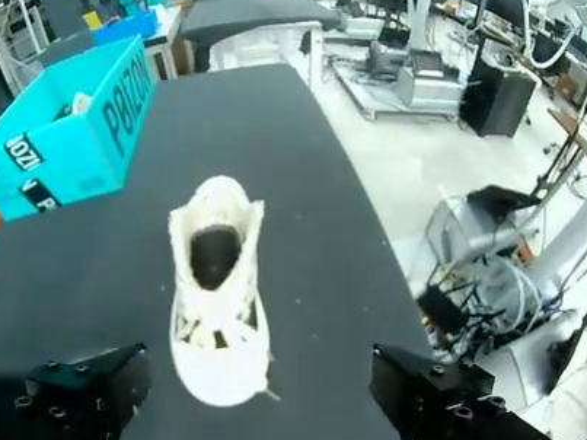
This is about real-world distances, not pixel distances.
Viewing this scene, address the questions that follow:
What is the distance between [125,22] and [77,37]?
0.338 metres

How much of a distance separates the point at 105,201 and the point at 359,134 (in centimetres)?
164.2

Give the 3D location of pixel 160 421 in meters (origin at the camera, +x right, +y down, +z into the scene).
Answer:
(-0.128, 0.201, 0.238)

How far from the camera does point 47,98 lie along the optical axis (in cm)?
56.2

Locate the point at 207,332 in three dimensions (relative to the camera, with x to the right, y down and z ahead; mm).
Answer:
(-72, 95, 241)

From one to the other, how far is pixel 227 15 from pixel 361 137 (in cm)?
103.8

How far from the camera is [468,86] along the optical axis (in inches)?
70.55

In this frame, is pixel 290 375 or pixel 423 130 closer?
pixel 290 375

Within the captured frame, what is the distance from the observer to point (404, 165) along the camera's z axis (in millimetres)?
1664

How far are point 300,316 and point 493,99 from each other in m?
2.141

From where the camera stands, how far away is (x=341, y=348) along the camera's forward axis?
30.5cm

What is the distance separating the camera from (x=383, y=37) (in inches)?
82.08

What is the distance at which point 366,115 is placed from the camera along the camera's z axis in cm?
193.0

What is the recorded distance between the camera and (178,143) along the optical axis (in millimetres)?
512

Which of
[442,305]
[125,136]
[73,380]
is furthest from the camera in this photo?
[442,305]

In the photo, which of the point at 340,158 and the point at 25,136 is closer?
the point at 25,136

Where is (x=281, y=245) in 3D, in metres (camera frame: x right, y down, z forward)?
(-0.014, 0.032, 0.384)

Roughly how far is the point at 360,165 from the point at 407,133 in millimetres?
539

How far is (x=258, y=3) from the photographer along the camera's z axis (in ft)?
4.600

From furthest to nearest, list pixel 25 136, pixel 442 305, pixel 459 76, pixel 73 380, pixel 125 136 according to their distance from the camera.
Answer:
pixel 459 76 → pixel 442 305 → pixel 125 136 → pixel 25 136 → pixel 73 380

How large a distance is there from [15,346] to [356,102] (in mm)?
2229

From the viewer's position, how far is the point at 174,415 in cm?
24.4

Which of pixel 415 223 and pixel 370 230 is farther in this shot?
pixel 415 223
